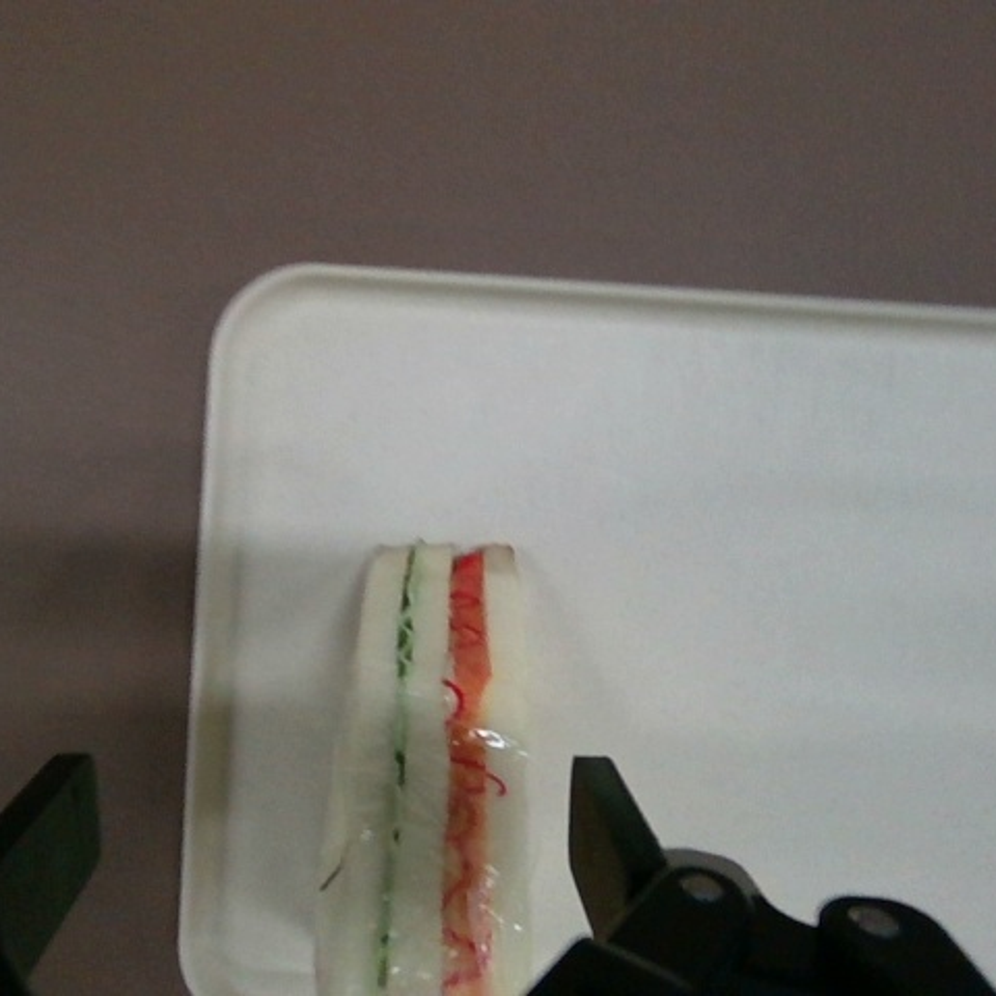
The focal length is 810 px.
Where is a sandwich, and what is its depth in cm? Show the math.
Pixel: (436, 789)
Endpoints: (333, 769), (528, 769)
Span in the image = 528 − 333 = 195 px
True span ≈ 5.2 cm
Distance = focal length × true span ÷ span in the image = 810 × 5.2 ÷ 195 = 21.6 cm
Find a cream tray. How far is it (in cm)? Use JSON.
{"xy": [768, 521], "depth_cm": 27.8}
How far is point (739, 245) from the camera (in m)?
0.275
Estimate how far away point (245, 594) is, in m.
0.279
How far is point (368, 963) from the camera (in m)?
0.192
